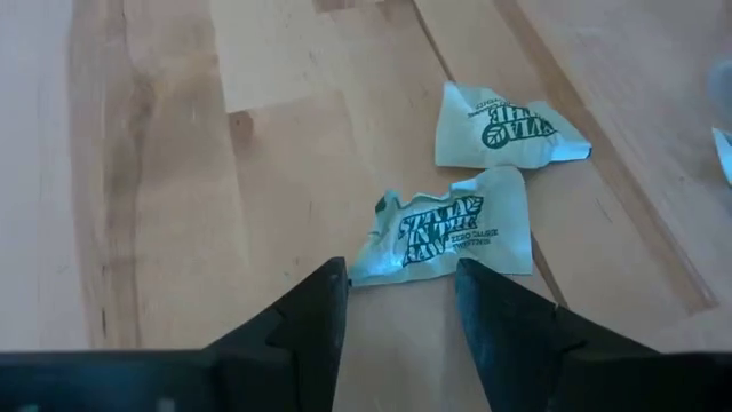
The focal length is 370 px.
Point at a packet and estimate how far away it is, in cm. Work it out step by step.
Pixel: (469, 223)
Opposite edges: (372, 230), (527, 219)
Size in pixels = √((527 − 372)² + (230 − 219)²) = 155 px
Real size ≈ 4.9 cm
Distance = focal length × real size / size in pixels = 370 × 4.9 / 155 = 11.7 cm
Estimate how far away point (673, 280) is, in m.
0.11
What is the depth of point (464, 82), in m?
0.14
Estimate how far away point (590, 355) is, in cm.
5.5
